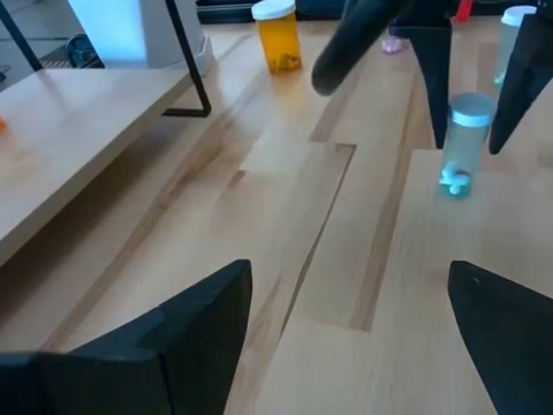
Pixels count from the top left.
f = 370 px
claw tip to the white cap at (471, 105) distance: 146mm
